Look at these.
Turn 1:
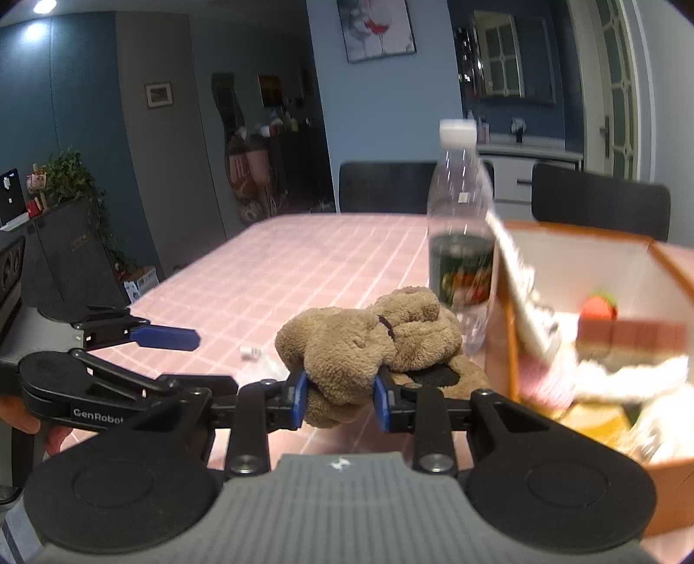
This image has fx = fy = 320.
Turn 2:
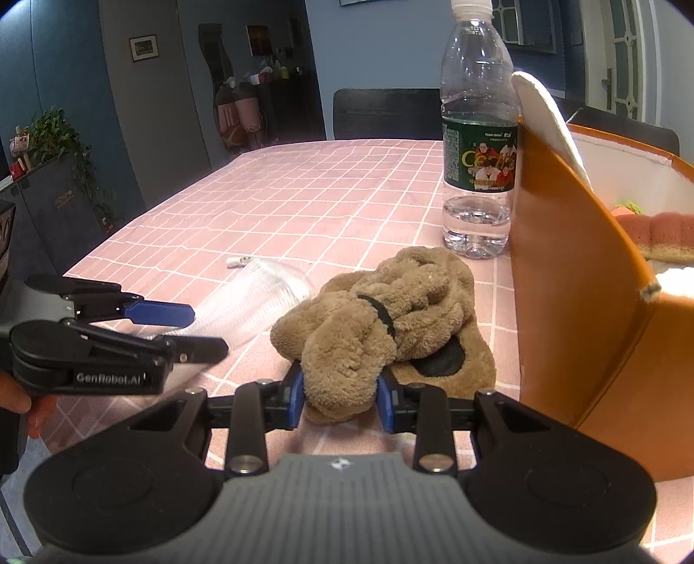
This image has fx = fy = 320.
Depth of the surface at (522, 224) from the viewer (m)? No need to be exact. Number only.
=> 0.2
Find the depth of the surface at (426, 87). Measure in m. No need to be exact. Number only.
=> 1.5
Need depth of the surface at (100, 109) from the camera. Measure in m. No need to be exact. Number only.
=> 1.4
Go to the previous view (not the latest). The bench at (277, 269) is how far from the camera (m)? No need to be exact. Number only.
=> 0.6
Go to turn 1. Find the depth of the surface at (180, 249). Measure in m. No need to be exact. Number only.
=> 2.4
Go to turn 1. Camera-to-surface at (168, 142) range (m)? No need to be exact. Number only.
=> 2.0
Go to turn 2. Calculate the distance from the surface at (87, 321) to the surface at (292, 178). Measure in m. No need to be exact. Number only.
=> 0.4
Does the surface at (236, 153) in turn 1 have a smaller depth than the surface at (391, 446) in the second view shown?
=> no
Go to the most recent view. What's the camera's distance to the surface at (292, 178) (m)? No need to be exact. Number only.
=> 0.5
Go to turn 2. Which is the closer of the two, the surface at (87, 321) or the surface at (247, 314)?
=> surface at (87, 321)
